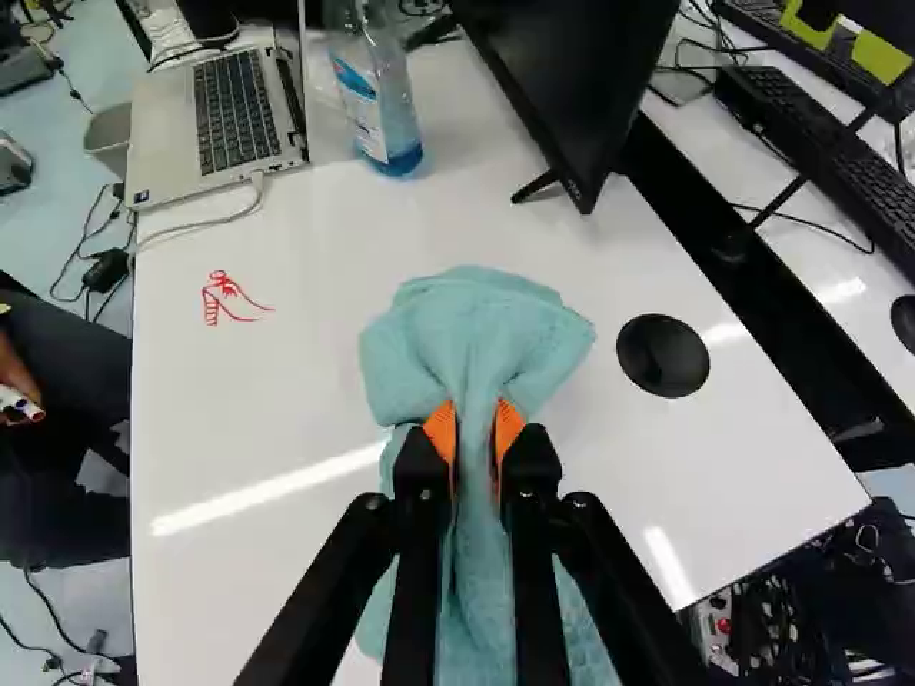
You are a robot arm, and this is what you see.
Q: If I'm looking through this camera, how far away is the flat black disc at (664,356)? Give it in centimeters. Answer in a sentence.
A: The distance between the lens and the flat black disc at (664,356) is 34 centimeters.
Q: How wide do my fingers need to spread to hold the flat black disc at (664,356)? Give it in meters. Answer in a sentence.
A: For the flat black disc at (664,356), the width is 0.09 meters.
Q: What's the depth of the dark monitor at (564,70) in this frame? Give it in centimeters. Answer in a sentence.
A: The camera sees the dark monitor at (564,70) at a depth of 31 centimeters.
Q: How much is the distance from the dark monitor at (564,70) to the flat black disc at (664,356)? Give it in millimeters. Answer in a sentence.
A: distance from the dark monitor at (564,70) to the flat black disc at (664,356) is roughly 287 millimeters
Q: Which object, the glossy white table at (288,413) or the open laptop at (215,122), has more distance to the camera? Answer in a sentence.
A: Comparing the glossy white table at (288,413) with the open laptop at (215,122), the object at greater depth is the open laptop.
